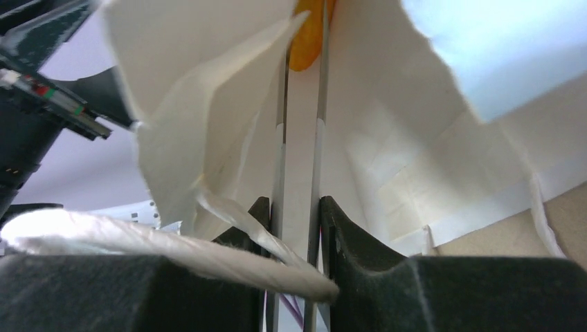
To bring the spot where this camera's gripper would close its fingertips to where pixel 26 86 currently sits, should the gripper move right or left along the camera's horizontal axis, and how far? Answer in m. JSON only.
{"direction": "left", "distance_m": 0.163}

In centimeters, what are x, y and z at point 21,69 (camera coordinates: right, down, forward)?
(-15.9, -5.7, 16.9)

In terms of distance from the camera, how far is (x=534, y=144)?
122 millimetres

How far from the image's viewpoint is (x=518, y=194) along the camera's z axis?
0.428ft

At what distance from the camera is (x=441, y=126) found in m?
0.169

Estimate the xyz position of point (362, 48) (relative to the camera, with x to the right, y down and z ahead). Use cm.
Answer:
(5.0, -9.6, 23.7)

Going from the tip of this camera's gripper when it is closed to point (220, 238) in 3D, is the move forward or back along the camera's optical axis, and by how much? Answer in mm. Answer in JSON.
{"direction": "back", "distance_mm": 58}

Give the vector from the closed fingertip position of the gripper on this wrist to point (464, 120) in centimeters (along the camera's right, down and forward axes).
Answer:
(8.7, -4.2, 0.4)

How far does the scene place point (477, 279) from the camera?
0.033m

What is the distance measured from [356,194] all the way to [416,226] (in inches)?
3.12

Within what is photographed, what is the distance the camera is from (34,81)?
0.179 metres

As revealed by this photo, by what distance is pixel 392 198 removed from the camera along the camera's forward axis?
0.220 m

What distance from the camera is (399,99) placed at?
200 millimetres

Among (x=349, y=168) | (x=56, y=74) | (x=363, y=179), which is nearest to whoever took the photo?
(x=363, y=179)

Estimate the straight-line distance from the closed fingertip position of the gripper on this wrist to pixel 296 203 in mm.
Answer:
267

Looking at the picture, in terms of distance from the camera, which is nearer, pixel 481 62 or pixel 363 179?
pixel 481 62

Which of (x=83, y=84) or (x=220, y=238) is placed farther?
(x=83, y=84)

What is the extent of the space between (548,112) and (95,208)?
2.463 ft

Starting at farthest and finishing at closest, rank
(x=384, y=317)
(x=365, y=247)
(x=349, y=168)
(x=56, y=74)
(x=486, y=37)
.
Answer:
(x=56, y=74)
(x=349, y=168)
(x=486, y=37)
(x=365, y=247)
(x=384, y=317)

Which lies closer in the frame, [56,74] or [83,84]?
[83,84]

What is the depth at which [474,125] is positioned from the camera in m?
0.148

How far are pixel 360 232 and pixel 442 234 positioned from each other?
104 millimetres

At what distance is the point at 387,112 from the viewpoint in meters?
0.214

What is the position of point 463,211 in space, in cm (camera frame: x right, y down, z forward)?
(8.9, 2.3, 16.0)

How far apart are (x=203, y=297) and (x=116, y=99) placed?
0.863 ft

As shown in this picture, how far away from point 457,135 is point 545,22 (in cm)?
6.0

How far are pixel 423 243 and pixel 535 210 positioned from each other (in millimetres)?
77
